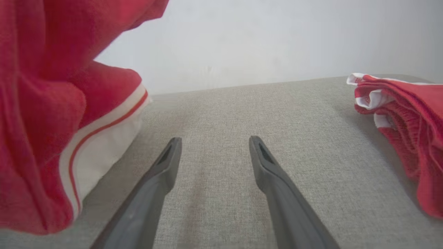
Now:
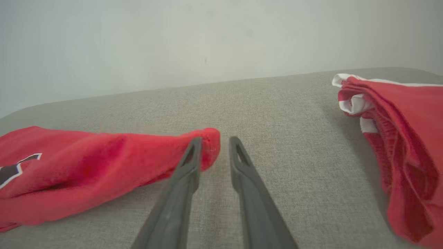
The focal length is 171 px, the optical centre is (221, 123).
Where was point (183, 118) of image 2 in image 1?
[198, 118]
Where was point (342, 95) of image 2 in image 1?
[359, 92]
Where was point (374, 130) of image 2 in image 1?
[388, 125]
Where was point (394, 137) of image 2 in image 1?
[417, 124]
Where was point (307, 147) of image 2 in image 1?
[328, 142]
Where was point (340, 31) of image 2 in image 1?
[337, 41]
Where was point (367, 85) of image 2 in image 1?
[385, 80]
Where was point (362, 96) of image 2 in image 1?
[380, 91]
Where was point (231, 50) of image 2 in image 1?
[235, 58]
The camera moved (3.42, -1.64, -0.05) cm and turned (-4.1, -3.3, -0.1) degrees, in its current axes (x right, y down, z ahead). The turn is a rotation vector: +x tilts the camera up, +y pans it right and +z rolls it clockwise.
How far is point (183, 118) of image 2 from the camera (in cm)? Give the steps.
Match in image 1: (198, 118)
Lens distortion: small
With the camera's turn undone = (198, 118) rotated by (4.1, 3.3, 0.1) degrees = (208, 106)
Disparity in x = 208 - 183 = 25 px
Pixels from centre = 208 - 221 = -13 px
Depth = (focal length * move right - pixels from centre * move ahead) / disparity = (171 * 3.42 - (-13) * (-0.05)) / 25 = (584.82 - 0.65) / 25 = 584.17 / 25 = 23.4 cm
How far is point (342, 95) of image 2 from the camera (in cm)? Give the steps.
Match in image 1: (359, 92)
Lens distortion: small
With the camera's turn undone = (359, 92) rotated by (4.1, 3.3, 0.1) degrees = (379, 78)
Disparity in x = 379 - 342 = 37 px
Pixels from centre = 379 - 221 = 158 px
Depth = (focal length * move right - pixels from centre * move ahead) / disparity = (171 * 3.42 - 158 * (-0.05)) / 37 = (584.82 - (-7.9)) / 37 = 592.72 / 37 = 16.0 cm
